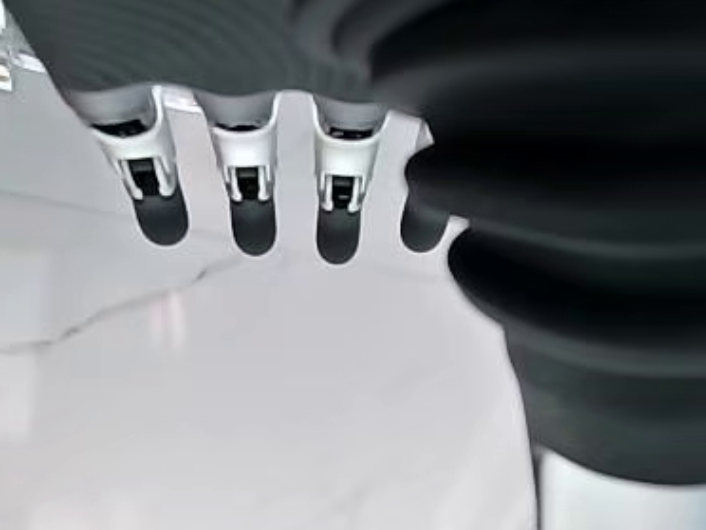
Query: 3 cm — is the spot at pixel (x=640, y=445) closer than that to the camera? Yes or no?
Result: No
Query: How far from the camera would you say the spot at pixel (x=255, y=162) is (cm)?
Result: 15.3 cm
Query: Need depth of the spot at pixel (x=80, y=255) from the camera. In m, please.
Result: 0.588 m
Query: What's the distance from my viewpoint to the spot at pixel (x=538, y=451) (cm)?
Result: 6.9 cm
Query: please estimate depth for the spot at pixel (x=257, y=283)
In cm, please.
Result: 65.4 cm
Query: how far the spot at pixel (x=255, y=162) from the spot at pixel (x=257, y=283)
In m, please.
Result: 0.509 m
